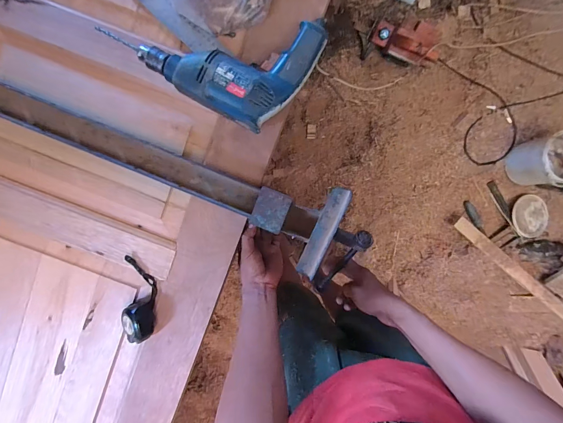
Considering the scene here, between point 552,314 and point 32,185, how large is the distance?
6.695ft

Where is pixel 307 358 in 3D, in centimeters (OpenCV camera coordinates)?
(4.9, 28.3, 56.7)

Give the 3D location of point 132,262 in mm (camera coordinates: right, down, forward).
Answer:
(-259, 88, 511)

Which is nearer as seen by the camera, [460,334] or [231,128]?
[231,128]

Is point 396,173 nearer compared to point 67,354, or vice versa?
point 67,354

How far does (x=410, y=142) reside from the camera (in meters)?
1.283

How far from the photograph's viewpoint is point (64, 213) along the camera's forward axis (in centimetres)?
51.8

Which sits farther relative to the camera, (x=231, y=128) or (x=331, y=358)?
(x=331, y=358)

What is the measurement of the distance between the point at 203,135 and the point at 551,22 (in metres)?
1.707

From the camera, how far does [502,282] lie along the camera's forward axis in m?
1.389

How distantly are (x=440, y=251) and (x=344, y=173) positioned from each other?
0.554m

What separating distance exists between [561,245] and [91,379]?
6.354 feet

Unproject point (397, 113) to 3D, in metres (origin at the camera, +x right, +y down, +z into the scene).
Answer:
(0.499, -0.419, 1.261)

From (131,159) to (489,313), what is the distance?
1.650 metres

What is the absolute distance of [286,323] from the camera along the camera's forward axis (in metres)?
0.671

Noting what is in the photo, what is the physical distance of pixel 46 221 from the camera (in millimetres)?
525

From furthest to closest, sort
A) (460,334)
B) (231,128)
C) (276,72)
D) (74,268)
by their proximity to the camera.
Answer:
(460,334), (74,268), (231,128), (276,72)

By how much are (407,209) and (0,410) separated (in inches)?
54.25

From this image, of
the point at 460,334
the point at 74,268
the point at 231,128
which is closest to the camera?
the point at 231,128

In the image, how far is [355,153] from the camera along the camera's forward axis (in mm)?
1301

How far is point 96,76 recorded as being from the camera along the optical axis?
49.8 cm

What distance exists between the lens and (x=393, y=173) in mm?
1295

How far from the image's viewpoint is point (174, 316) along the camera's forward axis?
525 mm
